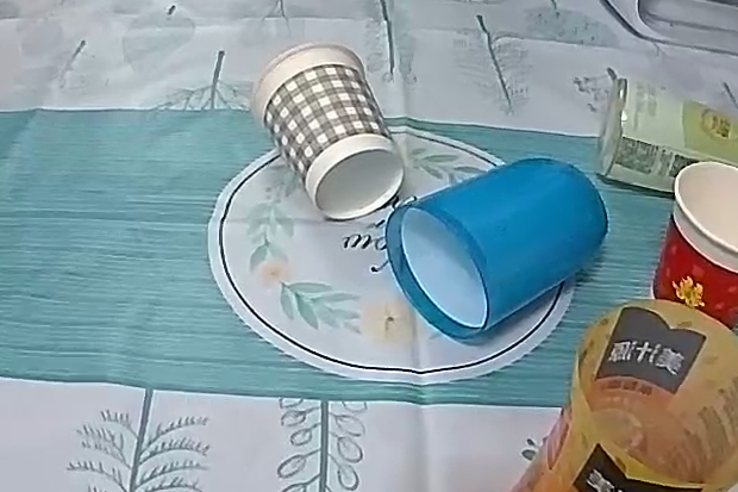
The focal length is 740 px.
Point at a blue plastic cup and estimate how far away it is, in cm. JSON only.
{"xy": [499, 244], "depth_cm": 32.3}
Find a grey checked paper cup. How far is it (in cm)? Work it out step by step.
Position in the image: (329, 128)
Opposite edges: (281, 153), (381, 109)
Apparent size = √((381 - 281)² + (153 - 109)²) = 109 px
True size ≈ 5.9 cm
Distance = focal length · true size / apparent size = 740 · 5.9 / 109 = 40.1 cm
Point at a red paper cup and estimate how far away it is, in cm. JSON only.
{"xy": [725, 244], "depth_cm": 30.2}
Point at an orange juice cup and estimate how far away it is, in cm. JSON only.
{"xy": [629, 477], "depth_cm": 17.7}
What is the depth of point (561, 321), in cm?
36.7
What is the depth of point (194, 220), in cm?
39.9
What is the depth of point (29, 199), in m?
0.41
